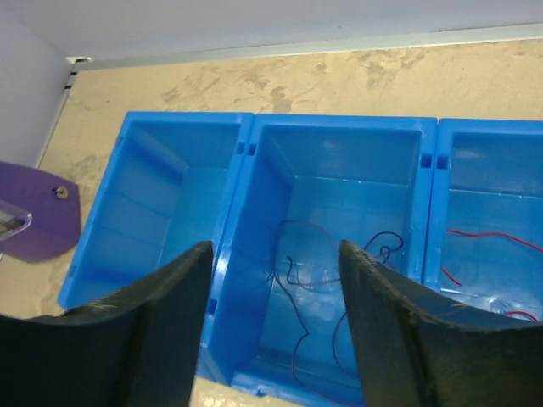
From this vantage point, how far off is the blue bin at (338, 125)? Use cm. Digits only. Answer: 27.4
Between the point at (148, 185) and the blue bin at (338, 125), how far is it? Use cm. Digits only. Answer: 23.1
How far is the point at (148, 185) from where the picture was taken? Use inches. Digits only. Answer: 15.0
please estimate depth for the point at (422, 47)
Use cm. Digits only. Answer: 40.3
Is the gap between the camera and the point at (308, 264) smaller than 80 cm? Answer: yes
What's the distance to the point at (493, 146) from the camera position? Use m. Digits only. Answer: 0.249
